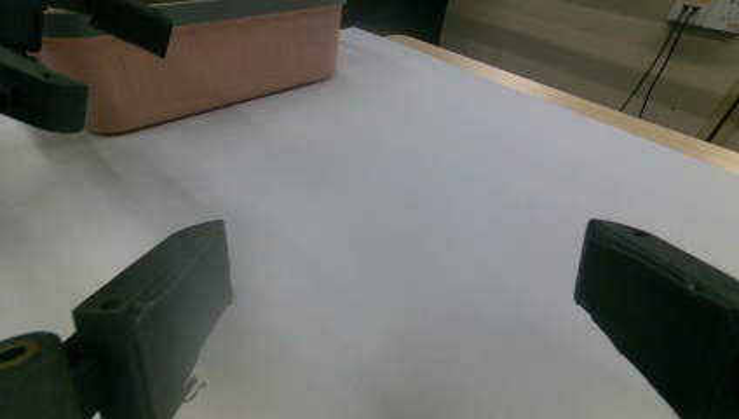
- Please report the distance between the lens and the surface at x=438, y=168. Use cm. Leave out the unit.
= 29.0
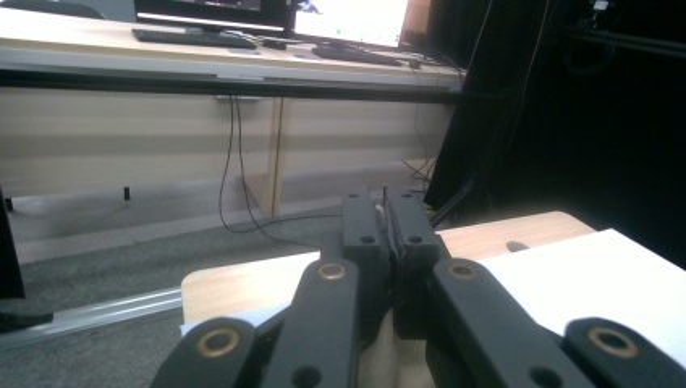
- Please report the distance between the lens and the surface at x=390, y=91. Use cm. Leave out the unit.
= 120.4
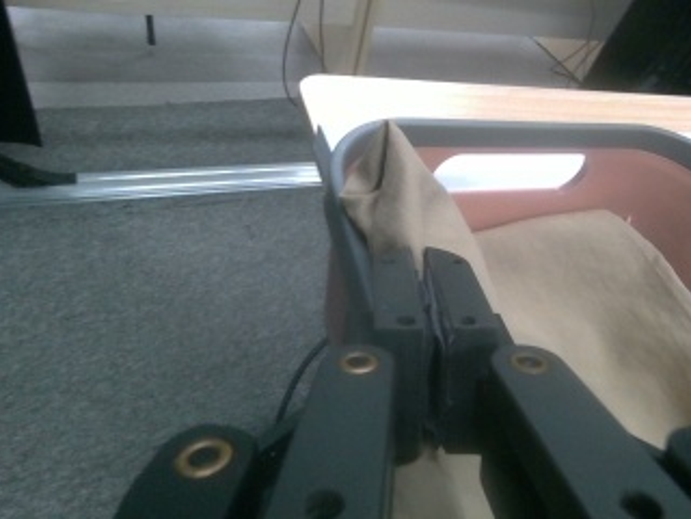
- Please report the distance between the lens and the surface at x=303, y=366. Use cm. Leave out the unit.
= 88.1
